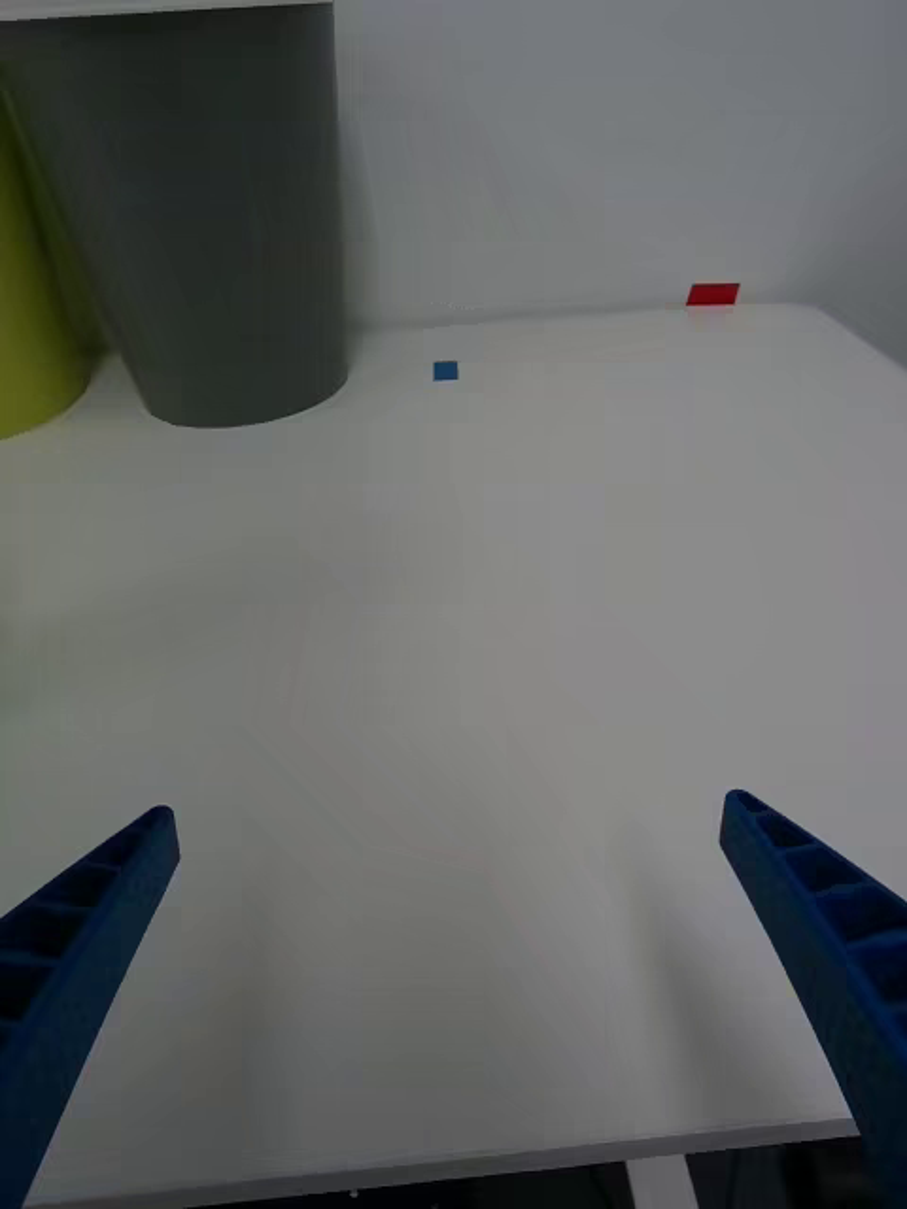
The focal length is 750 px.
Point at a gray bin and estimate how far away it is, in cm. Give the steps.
Pixel: (216, 210)
Edges: (63, 222), (340, 210)
Apparent size = √((340 - 63)² + (222 - 210)²) = 277 px
True size ≈ 16.9 cm
Distance = focal length × true size / apparent size = 750 × 16.9 / 277 = 45.8 cm
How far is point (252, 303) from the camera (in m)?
0.46
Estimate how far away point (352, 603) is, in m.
0.35
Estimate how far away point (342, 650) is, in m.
0.33
